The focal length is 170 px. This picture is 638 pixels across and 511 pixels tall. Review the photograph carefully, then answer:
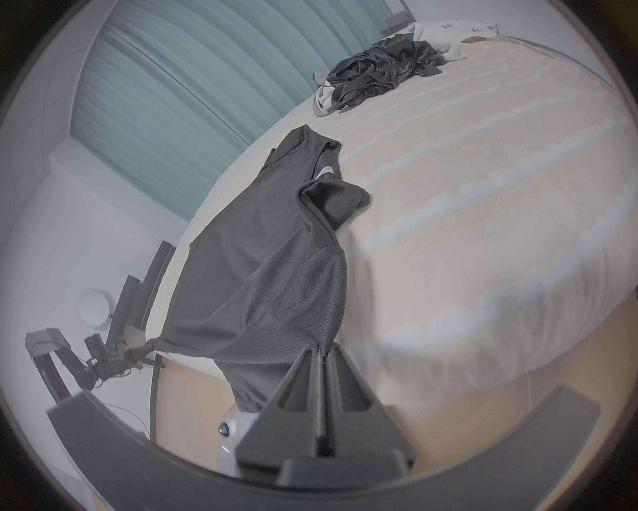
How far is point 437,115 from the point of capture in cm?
15.2

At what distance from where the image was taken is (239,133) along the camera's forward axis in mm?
1368

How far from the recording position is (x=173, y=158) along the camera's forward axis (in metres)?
1.441

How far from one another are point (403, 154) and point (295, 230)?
0.480 ft

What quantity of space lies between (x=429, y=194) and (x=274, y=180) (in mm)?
279

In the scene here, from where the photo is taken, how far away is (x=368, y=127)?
22.7 centimetres

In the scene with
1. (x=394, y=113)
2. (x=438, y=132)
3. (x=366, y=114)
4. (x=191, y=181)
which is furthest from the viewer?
(x=191, y=181)

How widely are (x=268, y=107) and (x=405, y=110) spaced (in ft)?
5.204

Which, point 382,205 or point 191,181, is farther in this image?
point 191,181

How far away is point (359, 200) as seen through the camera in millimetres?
149

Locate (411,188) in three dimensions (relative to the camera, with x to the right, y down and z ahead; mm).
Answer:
(81, -58, 133)

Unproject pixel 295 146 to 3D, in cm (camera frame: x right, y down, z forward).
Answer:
(-4.9, -23.7, 33.5)

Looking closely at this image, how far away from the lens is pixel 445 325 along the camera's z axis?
0.079 meters

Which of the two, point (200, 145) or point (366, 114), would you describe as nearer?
point (366, 114)

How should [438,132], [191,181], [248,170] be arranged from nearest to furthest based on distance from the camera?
[438,132] < [248,170] < [191,181]

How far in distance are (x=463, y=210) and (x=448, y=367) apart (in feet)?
0.333

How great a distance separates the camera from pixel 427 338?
0.082 metres

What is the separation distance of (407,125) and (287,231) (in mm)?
209

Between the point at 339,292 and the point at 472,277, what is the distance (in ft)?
0.275

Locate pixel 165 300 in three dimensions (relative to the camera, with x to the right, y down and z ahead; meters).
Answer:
(-0.612, 0.180, 0.535)

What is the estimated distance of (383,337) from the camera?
0.318 feet

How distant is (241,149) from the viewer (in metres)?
1.508

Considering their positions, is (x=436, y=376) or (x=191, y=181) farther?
(x=191, y=181)
